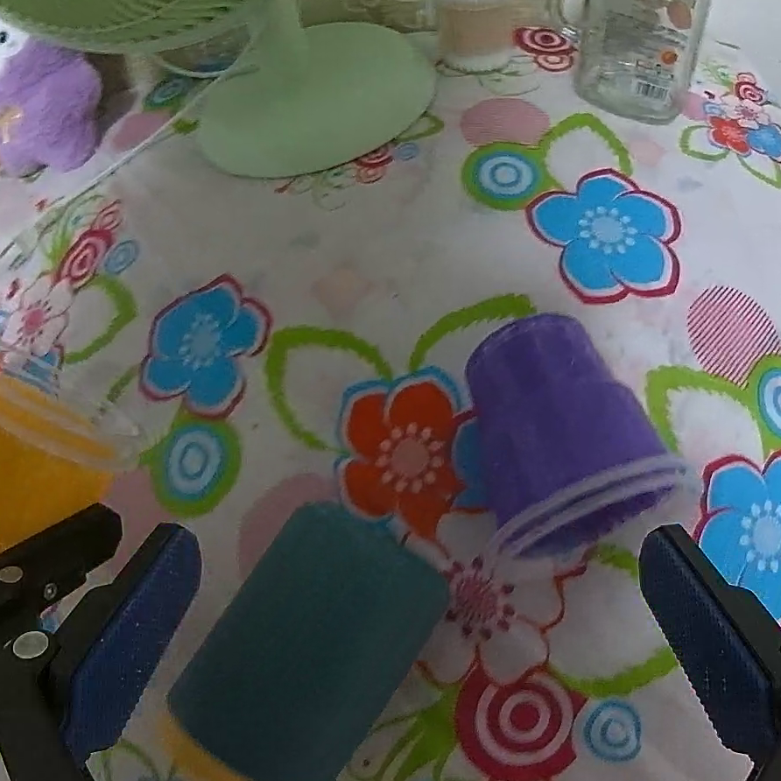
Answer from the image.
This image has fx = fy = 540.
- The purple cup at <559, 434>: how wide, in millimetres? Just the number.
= 59
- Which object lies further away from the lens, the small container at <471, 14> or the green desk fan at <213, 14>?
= small container
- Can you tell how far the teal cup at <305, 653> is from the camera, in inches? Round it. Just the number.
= 6
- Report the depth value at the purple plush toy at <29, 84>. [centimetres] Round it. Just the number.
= 29
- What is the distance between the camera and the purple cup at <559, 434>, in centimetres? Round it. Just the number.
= 16
